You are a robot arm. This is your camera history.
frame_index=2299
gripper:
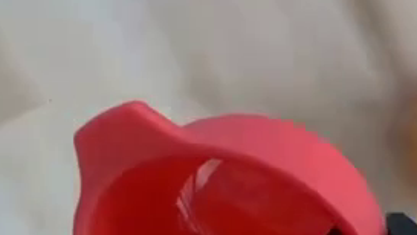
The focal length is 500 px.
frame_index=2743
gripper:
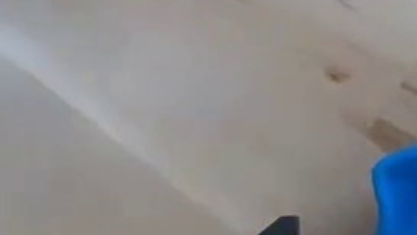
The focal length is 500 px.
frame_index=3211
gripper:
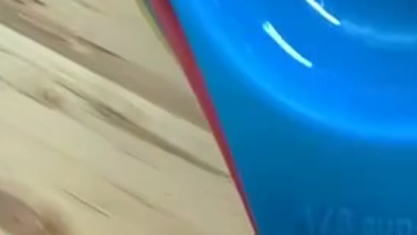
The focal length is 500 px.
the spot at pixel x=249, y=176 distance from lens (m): 0.06
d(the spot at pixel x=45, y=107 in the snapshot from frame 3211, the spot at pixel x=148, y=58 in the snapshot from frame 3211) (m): 0.04
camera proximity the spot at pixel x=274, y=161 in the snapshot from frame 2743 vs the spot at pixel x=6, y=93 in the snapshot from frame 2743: spot at pixel x=274, y=161 in the snapshot from frame 2743
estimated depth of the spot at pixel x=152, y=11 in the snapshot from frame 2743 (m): 0.16
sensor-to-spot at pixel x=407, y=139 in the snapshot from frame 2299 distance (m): 0.27
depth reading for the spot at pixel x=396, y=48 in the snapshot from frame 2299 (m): 0.27
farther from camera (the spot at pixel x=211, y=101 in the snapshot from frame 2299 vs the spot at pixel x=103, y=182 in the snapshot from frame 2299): spot at pixel x=211, y=101 in the snapshot from frame 2299
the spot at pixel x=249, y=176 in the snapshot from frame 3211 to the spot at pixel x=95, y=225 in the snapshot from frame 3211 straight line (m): 0.13
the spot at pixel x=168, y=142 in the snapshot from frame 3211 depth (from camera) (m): 0.16
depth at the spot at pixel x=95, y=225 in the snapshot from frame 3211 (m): 0.18
